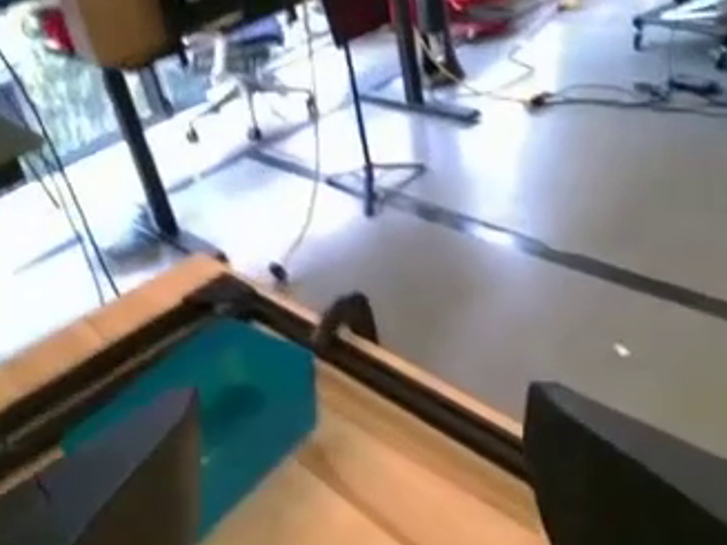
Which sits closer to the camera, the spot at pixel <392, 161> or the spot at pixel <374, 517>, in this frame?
spot at pixel <374, 517>
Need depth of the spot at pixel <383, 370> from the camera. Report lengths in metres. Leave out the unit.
0.65
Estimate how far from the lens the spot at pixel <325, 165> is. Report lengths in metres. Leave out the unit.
3.16
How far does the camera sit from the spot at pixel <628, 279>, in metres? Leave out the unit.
2.18
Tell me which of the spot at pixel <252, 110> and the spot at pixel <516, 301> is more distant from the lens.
spot at pixel <252, 110>
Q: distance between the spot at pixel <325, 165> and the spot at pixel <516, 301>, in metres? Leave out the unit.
1.29
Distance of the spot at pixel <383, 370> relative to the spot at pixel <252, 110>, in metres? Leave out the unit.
3.26
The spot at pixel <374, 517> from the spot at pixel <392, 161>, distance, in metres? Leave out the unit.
2.69
